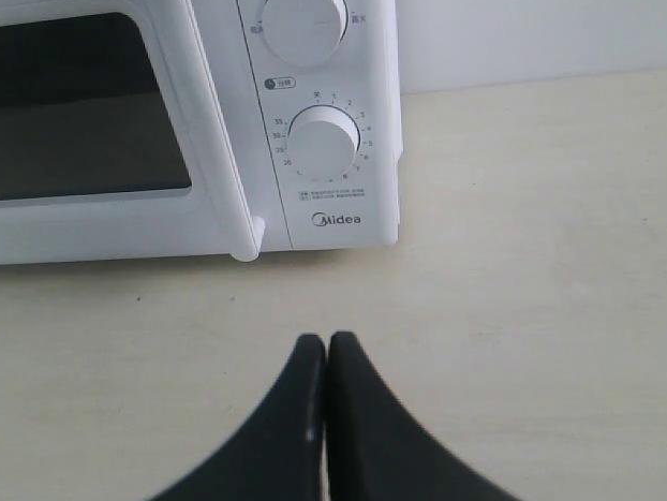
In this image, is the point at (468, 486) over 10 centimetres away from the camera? no
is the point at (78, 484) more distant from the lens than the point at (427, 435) yes
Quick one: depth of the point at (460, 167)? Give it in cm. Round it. 51 centimetres
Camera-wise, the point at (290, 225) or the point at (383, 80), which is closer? the point at (383, 80)
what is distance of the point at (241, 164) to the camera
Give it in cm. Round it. 36 centimetres
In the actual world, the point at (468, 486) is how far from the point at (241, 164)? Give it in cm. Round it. 32 centimetres
